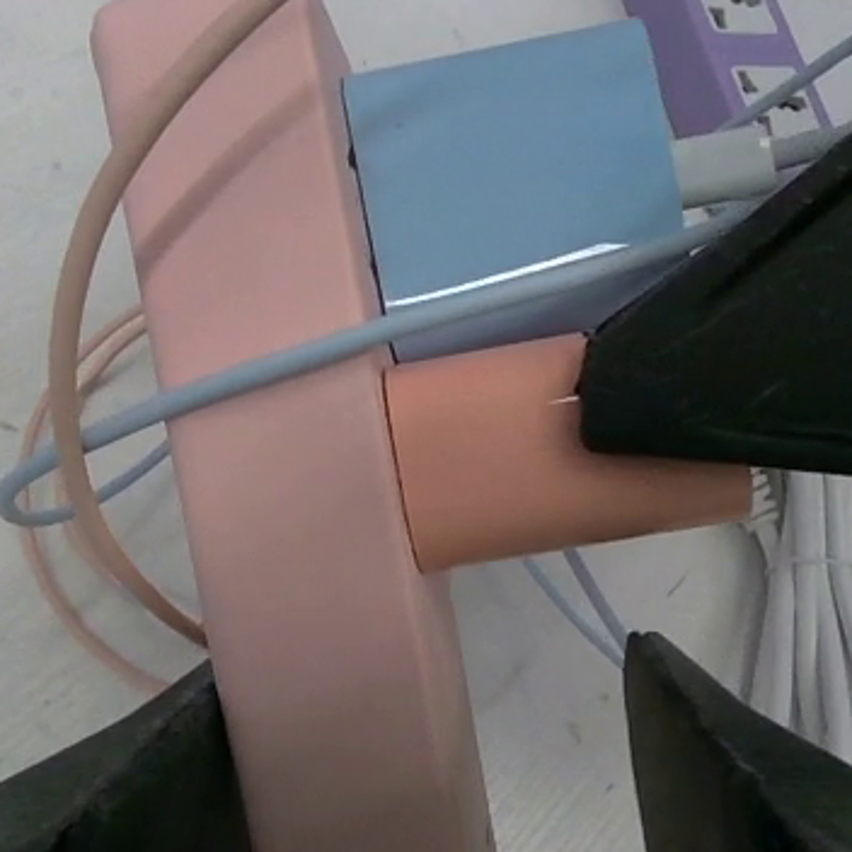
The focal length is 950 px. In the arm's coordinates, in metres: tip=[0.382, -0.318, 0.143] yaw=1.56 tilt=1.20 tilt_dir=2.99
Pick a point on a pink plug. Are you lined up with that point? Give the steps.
Pink plug: at (490, 473)
Where the gripper would land if lowered straight down: (310, 721)
Error right in the picture ≈ -0.009 m (measured in the arm's xy plane; from this camera angle, the point appears right of the landing spot)
Error up in the picture ≈ 0.014 m
Picture right, in the arm's axes = (cos(yaw), sin(yaw)) = (cos(1.56), sin(1.56)) = (0.011, 1.000)
Picture up, in the arm's axes = (-sin(yaw), cos(yaw)) = (-1.000, 0.011)
Move = error right * picture right + error up * picture up = -0.009 * (0.011, 1.000) + 0.014 * (-1.000, 0.011) = (-0.014, -0.009) m
Target = tip + move = (0.382, -0.318) + (-0.014, -0.009) = (0.368, -0.327) m
Length of the move = sqrt((-0.014)^2 + (-0.009)^2) = 0.017 m
Lined up (within 0.02 m)? 0.017 < 0.02, so yes
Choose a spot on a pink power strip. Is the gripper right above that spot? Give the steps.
Pink power strip: at (260, 340)
Where the gripper would land if lowered straight down: (310, 721)
Error right in the picture ≈ -0.036 m
Error up in the picture ≈ 0.029 m
Picture right, in the arm's axes = (cos(yaw), sin(yaw)) = (cos(1.56), sin(1.56)) = (0.011, 1.000)
Picture up, in the arm's axes = (-sin(yaw), cos(yaw)) = (-1.000, 0.011)
Move = error right * picture right + error up * picture up = -0.036 * (0.011, 1.000) + 0.029 * (-1.000, 0.011) = (-0.029, -0.036) m
Target = tip + move = (0.382, -0.318) + (-0.029, -0.036) = (0.353, -0.354) m
Length of the move = sqrt((-0.029)^2 + (-0.036)^2) = 0.046 m
Lined up (within 0.02 m)? 0.046 >= 0.02, so no
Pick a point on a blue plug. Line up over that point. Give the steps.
Blue plug: at (502, 158)
Where the gripper would land if lowered straight down: (310, 721)
Error right in the picture ≈ -0.010 m (measured in the arm's xy plane; from this camera angle, the point appears right of the landing spot)
Error up in the picture ≈ 0.055 m
Picture right, in the arm's axes = (cos(yaw), sin(yaw)) = (cos(1.56), sin(1.56)) = (0.011, 1.000)
Picture up, in the arm's axes = (-sin(yaw), cos(yaw)) = (-1.000, 0.011)
Move = error right * picture right + error up * picture up = -0.010 * (0.011, 1.000) + 0.055 * (-1.000, 0.011) = (-0.055, -0.009) m
Target = tip + move = (0.382, -0.318) + (-0.055, -0.009) = (0.327, -0.327) m
Length of the move = sqrt((-0.055)^2 + (-0.009)^2) = 0.056 m
Lined up to begin with (within 0.02 m)? 0.056 >= 0.02, so no
